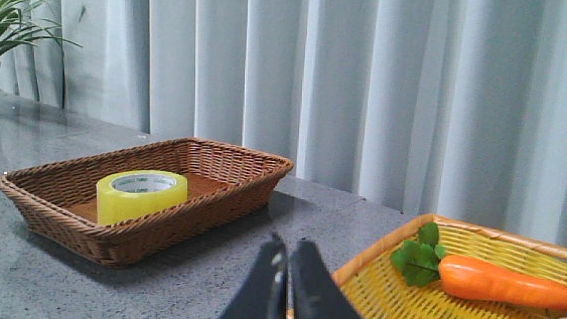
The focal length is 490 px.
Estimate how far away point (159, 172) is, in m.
0.666
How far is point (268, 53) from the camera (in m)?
0.909
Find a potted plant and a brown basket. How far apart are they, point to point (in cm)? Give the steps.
Potted plant: at (2, 25), depth ≈ 109.9 cm
Brown basket: at (47, 207), depth ≈ 53.0 cm
Gap in the image plane ≈ 49.9 cm
Depth gap = 109.9 - 53.0 = 56.9 cm
Straight-line distance = √(gap in the image plane² + depth gap²) = √(49.9² + 56.9²) = 75.7 cm
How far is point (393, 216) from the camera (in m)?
0.735
